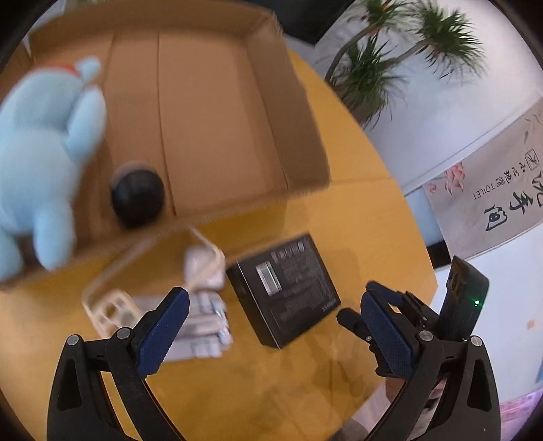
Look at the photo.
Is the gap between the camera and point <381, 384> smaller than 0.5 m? Yes.
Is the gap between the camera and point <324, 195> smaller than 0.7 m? Yes.
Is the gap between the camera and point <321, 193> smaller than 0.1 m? No.
